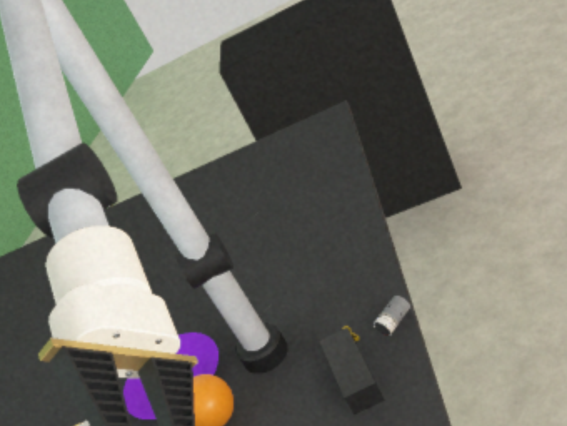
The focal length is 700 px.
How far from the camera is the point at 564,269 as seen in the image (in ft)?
6.626

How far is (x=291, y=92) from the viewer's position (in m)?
2.257

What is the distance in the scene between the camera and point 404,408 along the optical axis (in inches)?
33.53

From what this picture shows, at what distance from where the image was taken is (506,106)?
2.779m

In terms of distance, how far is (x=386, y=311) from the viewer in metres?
0.956

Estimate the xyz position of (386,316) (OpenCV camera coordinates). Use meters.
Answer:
(0.134, 0.137, 0.949)

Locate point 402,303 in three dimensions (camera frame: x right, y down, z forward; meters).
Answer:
(0.158, 0.121, 0.962)

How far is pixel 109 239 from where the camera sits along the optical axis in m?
0.472

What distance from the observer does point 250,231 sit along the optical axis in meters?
1.306

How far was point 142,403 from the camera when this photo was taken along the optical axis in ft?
3.396

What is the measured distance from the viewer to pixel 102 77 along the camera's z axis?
77.9 cm

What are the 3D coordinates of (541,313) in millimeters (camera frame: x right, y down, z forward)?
(670, 265, 1932)
